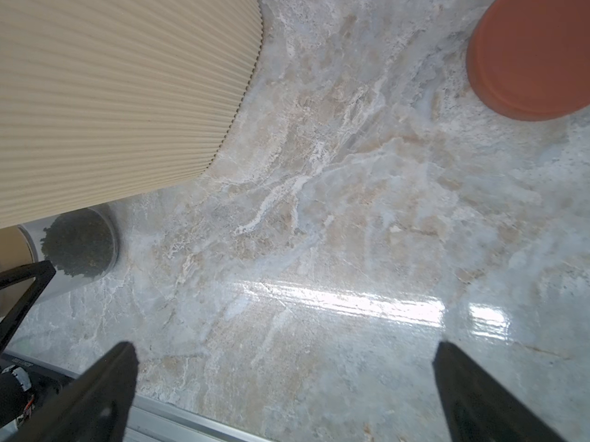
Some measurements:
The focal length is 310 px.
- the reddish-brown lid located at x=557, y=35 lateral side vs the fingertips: right
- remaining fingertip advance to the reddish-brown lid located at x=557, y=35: 14.6 centimetres
